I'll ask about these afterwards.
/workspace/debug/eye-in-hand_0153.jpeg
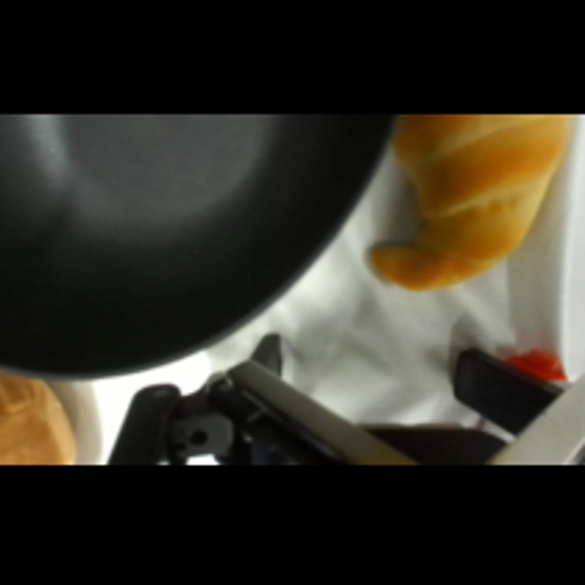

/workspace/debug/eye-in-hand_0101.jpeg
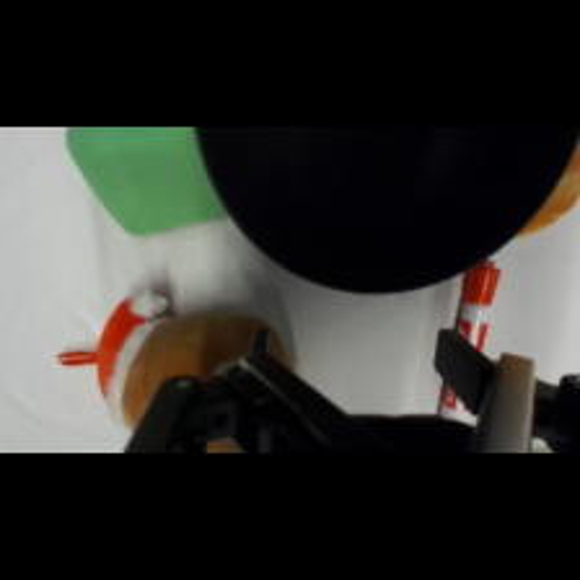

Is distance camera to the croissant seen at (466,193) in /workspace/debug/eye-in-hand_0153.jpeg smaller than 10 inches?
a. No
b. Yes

b

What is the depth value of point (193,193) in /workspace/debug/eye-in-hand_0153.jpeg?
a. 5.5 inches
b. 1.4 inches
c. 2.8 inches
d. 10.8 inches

a

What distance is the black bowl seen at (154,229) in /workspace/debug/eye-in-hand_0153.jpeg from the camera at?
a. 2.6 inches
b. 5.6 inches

b

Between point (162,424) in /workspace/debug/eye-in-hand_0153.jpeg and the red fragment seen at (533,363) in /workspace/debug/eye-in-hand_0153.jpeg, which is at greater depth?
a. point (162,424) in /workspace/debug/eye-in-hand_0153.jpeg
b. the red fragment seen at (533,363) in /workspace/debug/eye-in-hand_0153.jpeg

b

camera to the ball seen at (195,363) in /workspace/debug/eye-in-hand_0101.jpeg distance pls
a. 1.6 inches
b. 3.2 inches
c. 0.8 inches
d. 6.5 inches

d

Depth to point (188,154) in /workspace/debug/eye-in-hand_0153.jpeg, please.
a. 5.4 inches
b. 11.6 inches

a

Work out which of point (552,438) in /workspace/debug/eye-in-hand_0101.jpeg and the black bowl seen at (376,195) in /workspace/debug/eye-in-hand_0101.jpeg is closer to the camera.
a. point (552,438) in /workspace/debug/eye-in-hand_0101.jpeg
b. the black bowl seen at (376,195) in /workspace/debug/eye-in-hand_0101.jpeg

a

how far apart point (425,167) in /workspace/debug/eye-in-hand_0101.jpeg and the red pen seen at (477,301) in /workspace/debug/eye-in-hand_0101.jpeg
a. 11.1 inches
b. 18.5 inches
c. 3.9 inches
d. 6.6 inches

c

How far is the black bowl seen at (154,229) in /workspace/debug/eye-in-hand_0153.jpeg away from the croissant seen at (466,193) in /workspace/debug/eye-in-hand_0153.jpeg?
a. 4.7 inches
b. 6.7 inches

a

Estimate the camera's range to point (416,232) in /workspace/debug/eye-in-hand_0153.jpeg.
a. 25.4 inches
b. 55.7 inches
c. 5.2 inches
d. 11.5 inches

c

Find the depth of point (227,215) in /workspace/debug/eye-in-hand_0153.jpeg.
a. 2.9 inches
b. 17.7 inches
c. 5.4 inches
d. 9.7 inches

c

